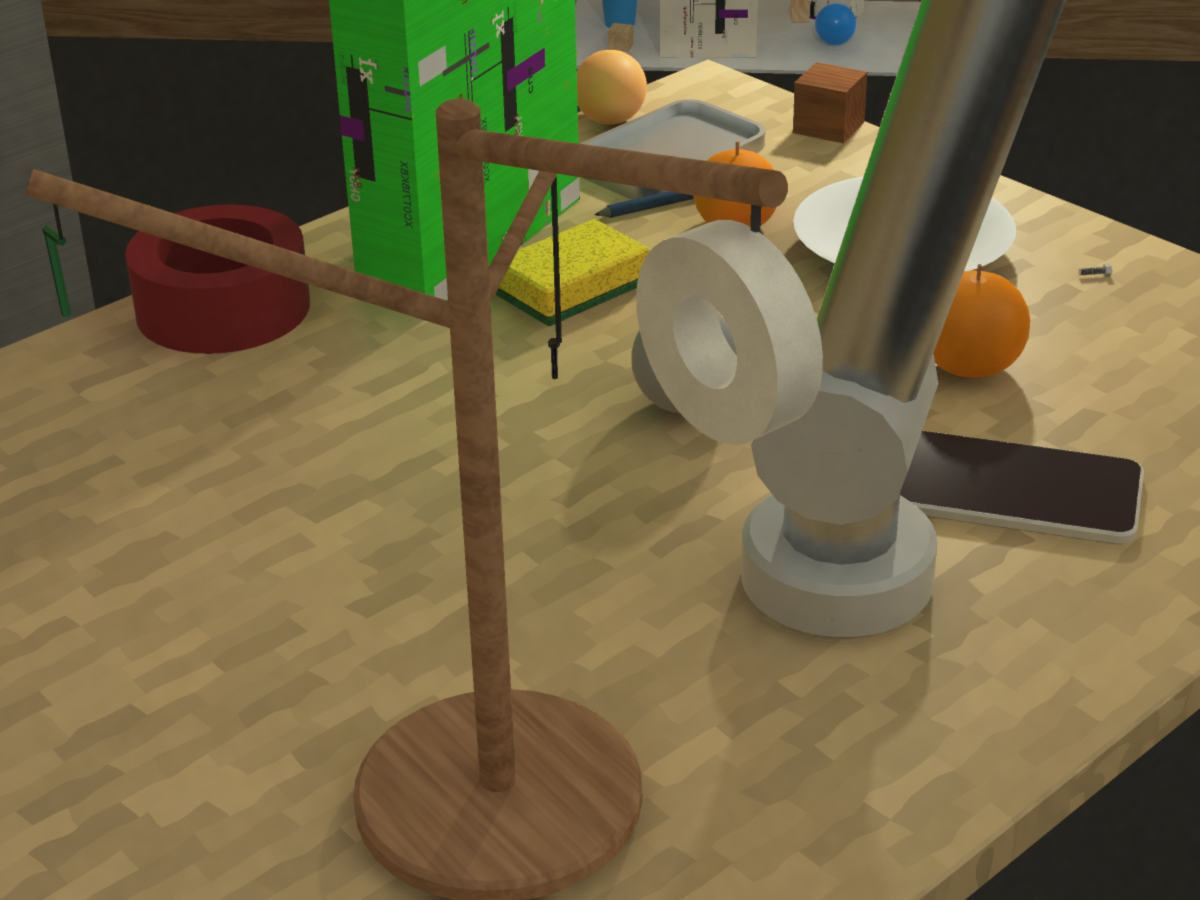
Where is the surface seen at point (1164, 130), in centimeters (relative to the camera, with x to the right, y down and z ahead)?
(100.5, -56.9, 367.0)

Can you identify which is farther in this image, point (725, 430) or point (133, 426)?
point (133, 426)

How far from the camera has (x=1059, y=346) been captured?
1.315 m

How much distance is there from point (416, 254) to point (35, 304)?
1614mm

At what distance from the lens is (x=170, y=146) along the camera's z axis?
3683mm

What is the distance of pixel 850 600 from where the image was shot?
1057 mm

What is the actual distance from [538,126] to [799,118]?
25.3 centimetres

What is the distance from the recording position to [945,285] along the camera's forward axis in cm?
97.7

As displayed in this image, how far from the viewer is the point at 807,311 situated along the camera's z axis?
64.1 cm

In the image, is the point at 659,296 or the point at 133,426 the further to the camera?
the point at 133,426

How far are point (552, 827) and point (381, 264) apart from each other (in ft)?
1.700

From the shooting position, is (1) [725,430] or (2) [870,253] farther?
(2) [870,253]

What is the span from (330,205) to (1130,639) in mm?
2571

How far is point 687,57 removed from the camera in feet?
10.833

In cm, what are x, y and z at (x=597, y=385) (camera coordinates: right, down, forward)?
(-0.2, -4.0, 128.5)

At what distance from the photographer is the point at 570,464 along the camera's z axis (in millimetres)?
1214

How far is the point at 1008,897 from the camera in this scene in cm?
215.2

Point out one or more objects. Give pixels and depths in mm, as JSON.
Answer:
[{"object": "cube", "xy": [829, 102], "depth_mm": 1553}]
